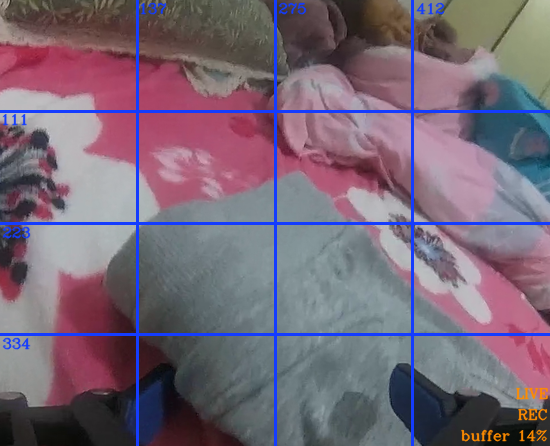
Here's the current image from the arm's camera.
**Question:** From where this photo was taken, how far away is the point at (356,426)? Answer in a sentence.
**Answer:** It's roughly 5.4 in from the lens.

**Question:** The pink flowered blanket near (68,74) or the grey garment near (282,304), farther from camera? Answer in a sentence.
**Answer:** The more distant is the pink flowered blanket.

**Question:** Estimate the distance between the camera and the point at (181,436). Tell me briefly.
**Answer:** Roughly 5.1 in.

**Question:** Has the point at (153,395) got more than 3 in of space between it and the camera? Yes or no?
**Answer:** Yes.

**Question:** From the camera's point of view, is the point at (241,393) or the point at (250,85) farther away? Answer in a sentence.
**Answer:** I'd go with the point at (250,85).

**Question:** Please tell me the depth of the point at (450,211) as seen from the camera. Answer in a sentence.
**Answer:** That's 23.5 in.

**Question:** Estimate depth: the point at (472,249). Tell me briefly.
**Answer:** Depth: 24.6 in.

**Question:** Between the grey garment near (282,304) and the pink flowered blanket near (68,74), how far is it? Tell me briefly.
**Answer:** Close to 11.7 in.

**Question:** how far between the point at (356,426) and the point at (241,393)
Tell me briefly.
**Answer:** Close to 1.9 in.

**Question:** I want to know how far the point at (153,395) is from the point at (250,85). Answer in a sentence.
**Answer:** It's about 22.9 in.

